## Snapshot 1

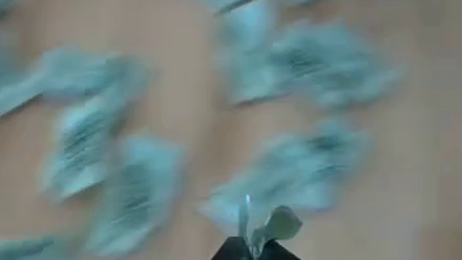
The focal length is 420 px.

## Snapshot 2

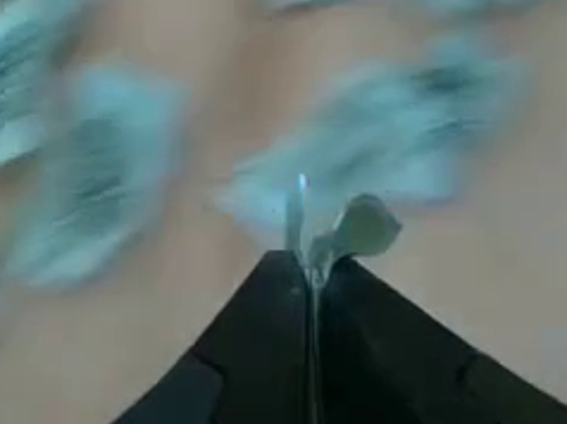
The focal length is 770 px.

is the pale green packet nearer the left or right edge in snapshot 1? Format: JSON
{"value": "left"}
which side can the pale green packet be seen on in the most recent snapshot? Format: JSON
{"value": "left"}
